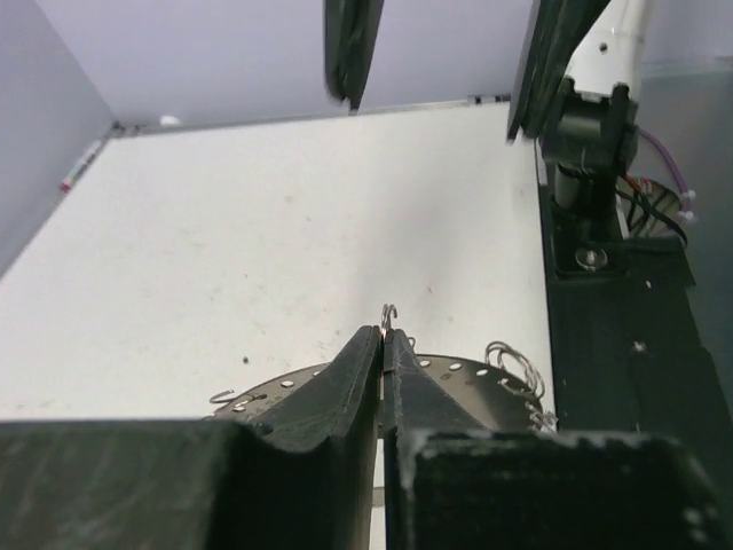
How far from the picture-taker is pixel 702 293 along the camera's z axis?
1.450ft

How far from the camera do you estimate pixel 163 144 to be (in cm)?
83.8

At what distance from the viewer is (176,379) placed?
1.705ft

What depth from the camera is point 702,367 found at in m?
0.40

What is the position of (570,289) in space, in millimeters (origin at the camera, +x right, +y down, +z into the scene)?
(202, 14, 476)

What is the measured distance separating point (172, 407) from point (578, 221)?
0.46 metres

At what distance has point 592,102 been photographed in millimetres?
418

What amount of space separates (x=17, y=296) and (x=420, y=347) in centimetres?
54.0

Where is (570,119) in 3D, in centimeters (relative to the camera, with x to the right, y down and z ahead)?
(18.1, -13.8, 42.8)

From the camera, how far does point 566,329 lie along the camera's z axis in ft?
1.47

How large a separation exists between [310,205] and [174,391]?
279mm

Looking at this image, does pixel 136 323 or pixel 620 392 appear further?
pixel 136 323

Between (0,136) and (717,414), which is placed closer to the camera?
(717,414)

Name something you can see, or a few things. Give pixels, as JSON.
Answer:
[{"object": "keyring", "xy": [467, 376]}]

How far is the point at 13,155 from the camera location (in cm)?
76.8

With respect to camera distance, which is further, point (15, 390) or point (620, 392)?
point (15, 390)

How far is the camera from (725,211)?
498 millimetres

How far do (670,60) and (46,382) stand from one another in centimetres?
89.9
